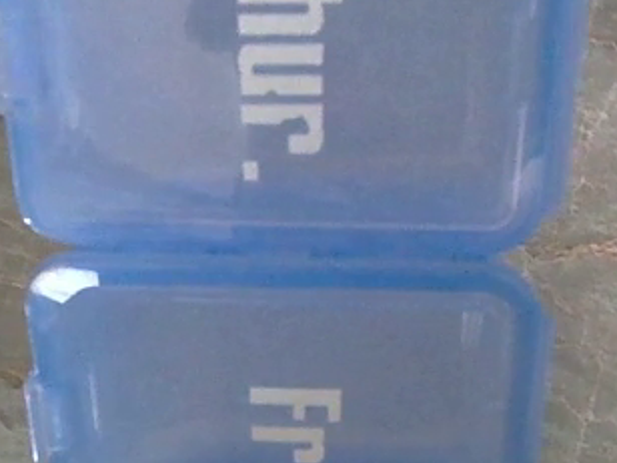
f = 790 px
Is point x=245, y=187 nearer to the camera than point x=579, y=237, or the other way round? Reply in plain English. Answer: Closer: point x=245, y=187
Is point x=9, y=299 nearer to the camera than point x=79, y=123, or the other way round? Reply in plain English. Answer: Closer: point x=79, y=123
If I'm looking through this camera, how far away is point x=81, y=139, in m? Reply in plain English. Answer: 0.066 meters from the camera.
Tell me if point x=391, y=425 is nearer to the camera than 0.08 meters. Reply YES or NO. Answer: YES
Could you estimate how far point x=277, y=333 is from the camera, in m? Reply in plain English. Answer: The depth is 0.063 meters.
